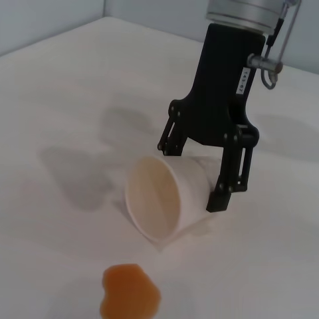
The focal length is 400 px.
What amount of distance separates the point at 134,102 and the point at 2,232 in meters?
0.296

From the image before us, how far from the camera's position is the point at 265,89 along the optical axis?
704 millimetres

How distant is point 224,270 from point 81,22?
0.632 metres

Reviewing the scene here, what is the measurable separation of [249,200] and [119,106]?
228mm

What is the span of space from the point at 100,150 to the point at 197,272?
0.614 feet

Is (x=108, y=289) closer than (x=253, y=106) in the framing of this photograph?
Yes

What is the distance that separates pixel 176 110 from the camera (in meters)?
0.365

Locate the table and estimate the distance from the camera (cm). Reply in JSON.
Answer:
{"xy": [30, 220], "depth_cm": 34.9}

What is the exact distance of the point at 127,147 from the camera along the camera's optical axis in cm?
47.3

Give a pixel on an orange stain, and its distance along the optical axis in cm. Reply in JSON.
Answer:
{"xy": [128, 292], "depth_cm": 30.5}

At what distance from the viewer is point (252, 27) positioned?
0.310 meters

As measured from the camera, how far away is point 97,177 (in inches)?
16.33

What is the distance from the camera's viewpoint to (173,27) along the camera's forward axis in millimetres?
867

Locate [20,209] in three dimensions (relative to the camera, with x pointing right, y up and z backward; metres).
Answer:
(-0.122, -0.044, -0.356)

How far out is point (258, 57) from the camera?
0.315 meters

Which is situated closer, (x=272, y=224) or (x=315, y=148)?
(x=272, y=224)

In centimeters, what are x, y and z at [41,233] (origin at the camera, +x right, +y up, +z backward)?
(-9.8, -6.2, -33.8)

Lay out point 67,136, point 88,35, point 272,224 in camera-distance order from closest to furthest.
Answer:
point 272,224 → point 67,136 → point 88,35

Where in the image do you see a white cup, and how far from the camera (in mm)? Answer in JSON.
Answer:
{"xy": [164, 199], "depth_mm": 358}

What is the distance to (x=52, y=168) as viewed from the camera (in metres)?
0.414
